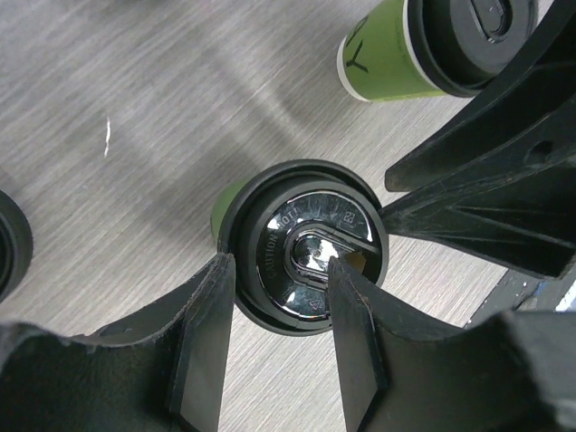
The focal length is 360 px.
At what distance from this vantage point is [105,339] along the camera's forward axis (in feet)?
0.212

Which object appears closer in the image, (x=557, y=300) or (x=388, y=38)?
(x=388, y=38)

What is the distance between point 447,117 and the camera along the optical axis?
0.348 metres

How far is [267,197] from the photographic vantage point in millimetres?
160

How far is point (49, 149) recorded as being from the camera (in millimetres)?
224

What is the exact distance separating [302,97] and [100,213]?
0.174m

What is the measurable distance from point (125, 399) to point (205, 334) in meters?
0.037

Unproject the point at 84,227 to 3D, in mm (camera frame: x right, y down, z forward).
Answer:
(-136, 8, 237)

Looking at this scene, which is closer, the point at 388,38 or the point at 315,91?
the point at 388,38

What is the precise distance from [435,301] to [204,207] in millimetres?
259

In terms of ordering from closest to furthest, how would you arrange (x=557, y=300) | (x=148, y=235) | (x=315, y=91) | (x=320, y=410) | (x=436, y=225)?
1. (x=436, y=225)
2. (x=148, y=235)
3. (x=315, y=91)
4. (x=320, y=410)
5. (x=557, y=300)

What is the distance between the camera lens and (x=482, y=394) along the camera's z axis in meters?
0.040

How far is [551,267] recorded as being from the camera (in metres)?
0.149

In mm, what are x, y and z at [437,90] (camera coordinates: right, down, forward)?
(90, -76, 213)

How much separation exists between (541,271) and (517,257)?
1.0cm

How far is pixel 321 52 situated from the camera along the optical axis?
28.8 cm

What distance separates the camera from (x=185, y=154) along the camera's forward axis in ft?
0.841

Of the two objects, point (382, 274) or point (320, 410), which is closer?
point (382, 274)

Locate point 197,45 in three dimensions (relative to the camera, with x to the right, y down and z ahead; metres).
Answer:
(-0.064, -0.121, 0.251)

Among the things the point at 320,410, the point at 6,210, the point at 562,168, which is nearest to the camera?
the point at 562,168

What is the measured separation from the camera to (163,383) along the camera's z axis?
6.1cm

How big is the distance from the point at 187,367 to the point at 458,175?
0.127 m

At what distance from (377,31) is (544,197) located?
152mm
